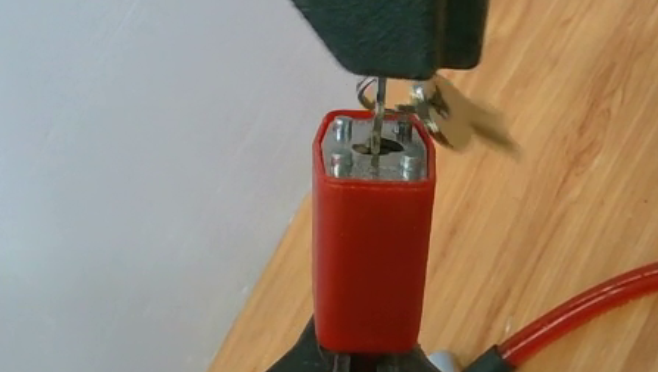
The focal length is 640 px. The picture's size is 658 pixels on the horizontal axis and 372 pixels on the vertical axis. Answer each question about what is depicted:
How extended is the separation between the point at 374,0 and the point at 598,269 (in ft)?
0.940

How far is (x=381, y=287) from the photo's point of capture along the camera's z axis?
0.313ft

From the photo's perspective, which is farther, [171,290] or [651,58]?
[171,290]

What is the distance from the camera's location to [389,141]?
0.095 metres

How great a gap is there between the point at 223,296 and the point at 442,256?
0.293m

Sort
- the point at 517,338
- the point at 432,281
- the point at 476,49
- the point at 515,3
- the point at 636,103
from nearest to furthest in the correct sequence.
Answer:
the point at 476,49
the point at 517,338
the point at 636,103
the point at 432,281
the point at 515,3

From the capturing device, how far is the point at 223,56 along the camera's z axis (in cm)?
62.8

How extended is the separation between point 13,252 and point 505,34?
0.459 meters

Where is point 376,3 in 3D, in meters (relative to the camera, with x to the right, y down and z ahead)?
(0.006, -0.022, 0.077)

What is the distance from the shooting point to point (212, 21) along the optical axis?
2.039 feet

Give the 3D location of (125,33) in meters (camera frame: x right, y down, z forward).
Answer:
(-0.180, -0.135, 0.590)

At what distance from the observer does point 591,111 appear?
1.282 feet

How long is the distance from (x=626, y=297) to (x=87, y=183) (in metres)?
0.468

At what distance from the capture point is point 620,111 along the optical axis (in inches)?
14.56

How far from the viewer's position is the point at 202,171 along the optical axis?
630 mm

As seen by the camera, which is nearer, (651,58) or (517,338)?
(517,338)

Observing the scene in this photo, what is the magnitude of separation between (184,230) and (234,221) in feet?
0.165

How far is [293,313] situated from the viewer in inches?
22.13

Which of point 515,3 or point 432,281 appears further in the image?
point 515,3

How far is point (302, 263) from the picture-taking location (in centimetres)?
59.9

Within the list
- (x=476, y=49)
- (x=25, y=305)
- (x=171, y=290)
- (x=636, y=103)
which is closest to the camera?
(x=476, y=49)

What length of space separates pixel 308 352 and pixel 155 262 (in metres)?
0.542

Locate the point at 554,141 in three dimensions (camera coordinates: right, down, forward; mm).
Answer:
(145, -28, 403)
